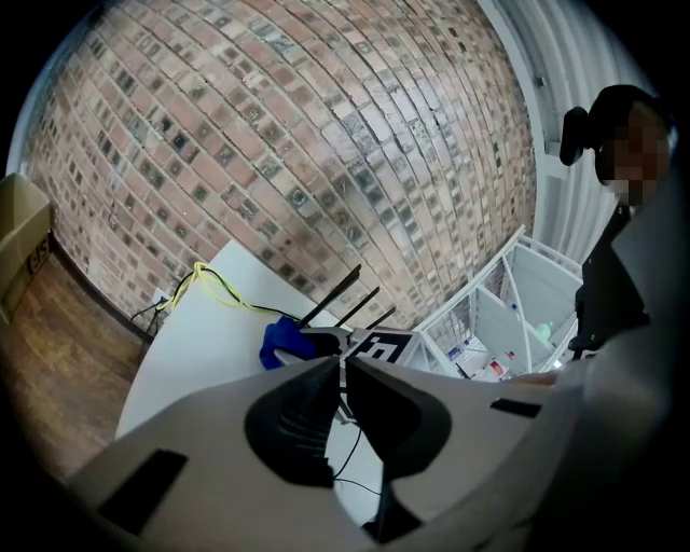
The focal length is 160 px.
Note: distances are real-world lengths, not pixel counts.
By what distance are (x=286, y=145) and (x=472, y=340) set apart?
2.110 m

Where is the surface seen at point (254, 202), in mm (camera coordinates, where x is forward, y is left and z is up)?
(382, 239, 190)

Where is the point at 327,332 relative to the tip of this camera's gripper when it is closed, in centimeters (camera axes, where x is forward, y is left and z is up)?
(13.2, 3.5, -3.8)

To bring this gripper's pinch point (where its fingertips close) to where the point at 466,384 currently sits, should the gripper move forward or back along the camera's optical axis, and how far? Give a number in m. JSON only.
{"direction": "back", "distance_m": 0.056}

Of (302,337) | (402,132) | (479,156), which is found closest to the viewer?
(302,337)

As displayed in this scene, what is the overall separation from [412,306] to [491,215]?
652 mm

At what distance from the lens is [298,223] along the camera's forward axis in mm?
446

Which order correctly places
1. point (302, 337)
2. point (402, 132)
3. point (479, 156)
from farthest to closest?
point (479, 156) > point (402, 132) > point (302, 337)

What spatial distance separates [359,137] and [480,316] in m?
1.351

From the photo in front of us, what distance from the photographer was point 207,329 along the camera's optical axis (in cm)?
19.3

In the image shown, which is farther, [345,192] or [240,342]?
[345,192]

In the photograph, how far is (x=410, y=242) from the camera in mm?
592

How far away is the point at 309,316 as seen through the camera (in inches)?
10.85

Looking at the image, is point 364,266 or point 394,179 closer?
point 394,179

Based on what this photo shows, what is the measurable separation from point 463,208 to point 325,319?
734mm

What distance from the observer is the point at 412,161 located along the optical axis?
0.437 m

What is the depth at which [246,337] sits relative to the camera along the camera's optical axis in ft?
0.811

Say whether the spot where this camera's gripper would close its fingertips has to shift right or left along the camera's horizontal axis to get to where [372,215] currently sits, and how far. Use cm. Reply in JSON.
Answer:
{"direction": "right", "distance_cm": 8.0}

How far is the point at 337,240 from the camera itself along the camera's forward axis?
50.9 centimetres

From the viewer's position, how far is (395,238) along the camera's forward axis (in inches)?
22.21

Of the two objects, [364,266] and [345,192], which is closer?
[345,192]

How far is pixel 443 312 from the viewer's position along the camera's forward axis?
2.712 feet

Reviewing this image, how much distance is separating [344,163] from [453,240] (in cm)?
58.3

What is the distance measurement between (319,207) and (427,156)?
40.1cm

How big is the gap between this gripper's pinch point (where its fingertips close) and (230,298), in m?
0.277

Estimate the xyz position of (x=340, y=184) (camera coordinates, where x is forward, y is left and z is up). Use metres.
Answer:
(0.424, 0.013, 0.249)

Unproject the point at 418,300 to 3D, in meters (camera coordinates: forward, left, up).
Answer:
(0.794, -0.384, -0.139)
